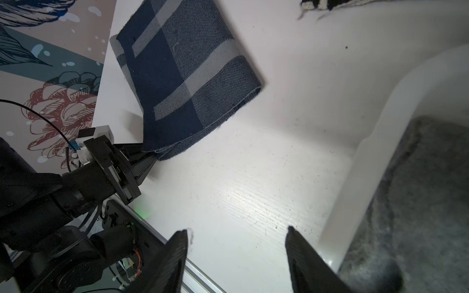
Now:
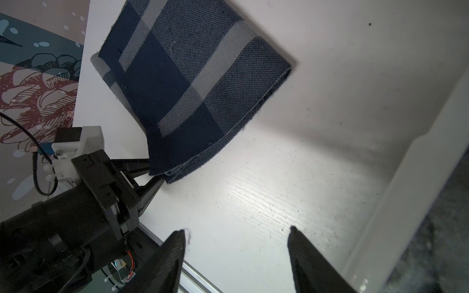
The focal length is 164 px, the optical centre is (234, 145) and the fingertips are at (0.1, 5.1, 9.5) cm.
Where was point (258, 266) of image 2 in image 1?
[255, 263]
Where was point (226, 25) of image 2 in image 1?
[218, 40]
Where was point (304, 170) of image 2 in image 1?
[295, 172]
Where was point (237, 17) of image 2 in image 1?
[228, 35]
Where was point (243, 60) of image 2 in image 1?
[226, 72]
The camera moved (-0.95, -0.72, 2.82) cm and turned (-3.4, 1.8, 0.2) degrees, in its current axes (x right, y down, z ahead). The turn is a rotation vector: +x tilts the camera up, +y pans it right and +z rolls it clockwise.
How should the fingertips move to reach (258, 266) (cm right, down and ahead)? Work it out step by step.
Match in image 1: (255, 263)
Lens distortion: small
Corrected for the turn = (255, 263) rotated by (3.4, -1.8, -0.2) degrees = (249, 248)
Parallax in y = 248 - 266 = -18 px
Pixels from centre = 248 - 145 = 103 px
Depth = (focal length · move down - pixels from centre · move ahead) / parallax = (164 · (-0.72) - 103 · 2.82) / (-18) = (-118.08 - 290.46) / (-18) = -408.54 / (-18) = 22.7 cm
Right of the camera ≈ 3.3 cm
Down from the camera ≈ 15.7 cm
From the fingertips = (right, down, depth) - fingertips = (3.3, 15.7, 22.7) - (0.1, 5.1, 9.5) = (3.2, 10.6, 13.2) cm
Between the fingers? no
